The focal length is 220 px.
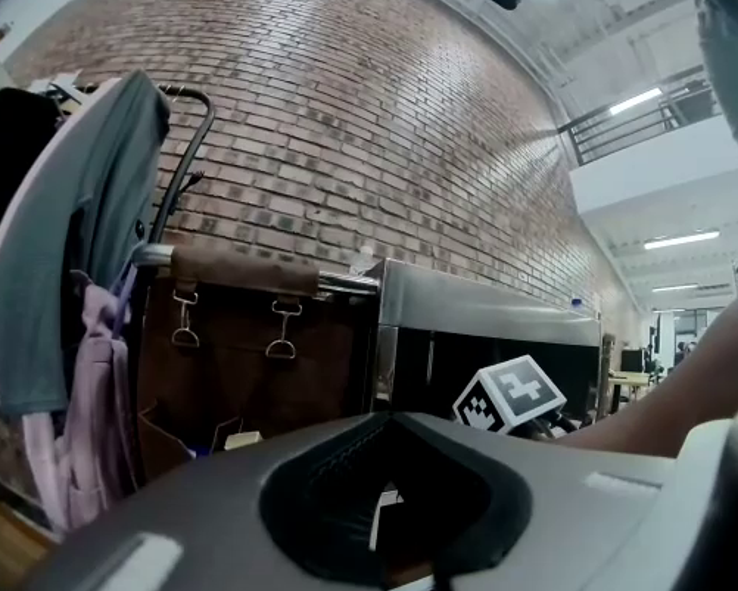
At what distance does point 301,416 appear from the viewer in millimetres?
236

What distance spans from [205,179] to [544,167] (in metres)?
2.486

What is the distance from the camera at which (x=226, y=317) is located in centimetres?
21.0

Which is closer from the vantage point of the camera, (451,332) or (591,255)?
(451,332)

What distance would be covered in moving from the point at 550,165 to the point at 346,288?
265.5 cm

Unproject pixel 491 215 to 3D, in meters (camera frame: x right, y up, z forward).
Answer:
(0.660, 0.445, 1.079)

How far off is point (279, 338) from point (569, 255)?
7.709ft

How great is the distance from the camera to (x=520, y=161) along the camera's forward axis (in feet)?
4.454

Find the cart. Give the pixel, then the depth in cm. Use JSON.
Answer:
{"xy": [494, 330], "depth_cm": 29.4}

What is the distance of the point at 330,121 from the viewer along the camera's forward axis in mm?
756

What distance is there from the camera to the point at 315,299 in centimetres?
24.4

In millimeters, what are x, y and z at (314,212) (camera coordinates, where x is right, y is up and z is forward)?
(-180, 269, 703)

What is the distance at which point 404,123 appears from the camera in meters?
0.908

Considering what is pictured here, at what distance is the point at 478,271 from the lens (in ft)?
3.200

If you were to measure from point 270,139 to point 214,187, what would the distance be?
0.257m

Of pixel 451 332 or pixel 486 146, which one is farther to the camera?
pixel 486 146

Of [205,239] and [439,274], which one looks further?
[205,239]

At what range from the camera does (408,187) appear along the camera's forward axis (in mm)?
867
